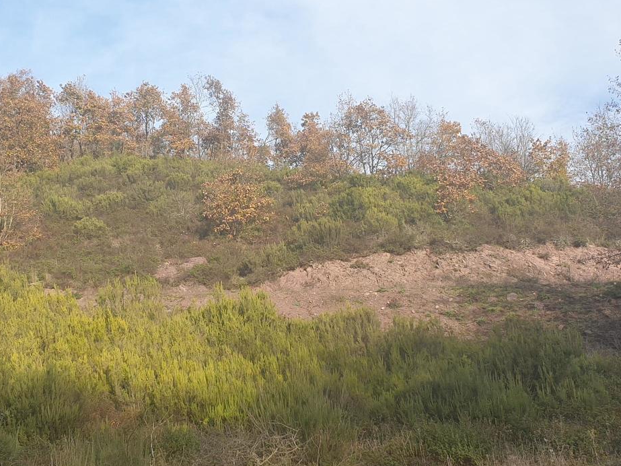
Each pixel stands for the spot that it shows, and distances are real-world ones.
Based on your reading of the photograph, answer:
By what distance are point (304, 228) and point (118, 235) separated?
6.12m

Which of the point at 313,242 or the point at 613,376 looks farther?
the point at 313,242

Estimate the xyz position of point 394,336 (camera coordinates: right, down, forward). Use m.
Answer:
(1.46, 1.81, 10.85)

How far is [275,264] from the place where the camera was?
16.8 m

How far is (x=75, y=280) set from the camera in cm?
1609

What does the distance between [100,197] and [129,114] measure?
12.7 metres

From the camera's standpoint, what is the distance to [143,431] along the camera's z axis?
21.5ft

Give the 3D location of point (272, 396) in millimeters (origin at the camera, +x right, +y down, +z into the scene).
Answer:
(-484, 2032, 7656)

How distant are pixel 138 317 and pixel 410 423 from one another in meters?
6.45

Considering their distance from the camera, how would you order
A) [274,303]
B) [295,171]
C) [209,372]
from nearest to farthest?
[209,372] < [274,303] < [295,171]

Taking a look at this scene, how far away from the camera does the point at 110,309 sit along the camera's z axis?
1248 cm

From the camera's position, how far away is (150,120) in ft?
116

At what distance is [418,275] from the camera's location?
1640 centimetres

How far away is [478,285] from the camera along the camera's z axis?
51.9 feet

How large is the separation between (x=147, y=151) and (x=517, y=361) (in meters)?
28.9

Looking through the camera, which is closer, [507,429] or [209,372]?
[507,429]

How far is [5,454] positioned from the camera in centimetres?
565

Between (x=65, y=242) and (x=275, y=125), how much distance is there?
755 inches

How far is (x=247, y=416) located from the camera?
717 centimetres

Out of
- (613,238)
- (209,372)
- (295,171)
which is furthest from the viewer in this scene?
(295,171)

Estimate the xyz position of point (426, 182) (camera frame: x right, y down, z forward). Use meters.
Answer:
(4.51, -1.93, 24.46)

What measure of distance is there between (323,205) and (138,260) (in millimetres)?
6754

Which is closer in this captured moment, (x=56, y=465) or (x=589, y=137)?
(x=56, y=465)
